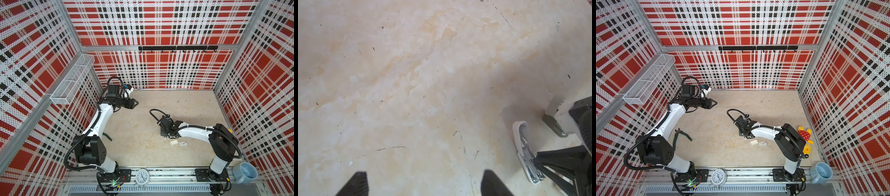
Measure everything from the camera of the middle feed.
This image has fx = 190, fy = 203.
<question>how far r the fingers from the stapler at (520, 138)
Give it in cm.</question>
<answer>Approx. 32.0 cm.</answer>
